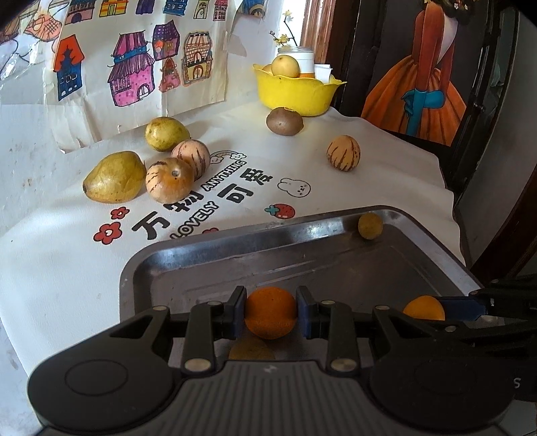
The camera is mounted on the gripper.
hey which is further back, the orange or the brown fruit The brown fruit, I'd say.
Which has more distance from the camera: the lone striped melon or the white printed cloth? The white printed cloth sits farther back.
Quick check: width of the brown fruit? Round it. 6 centimetres wide.
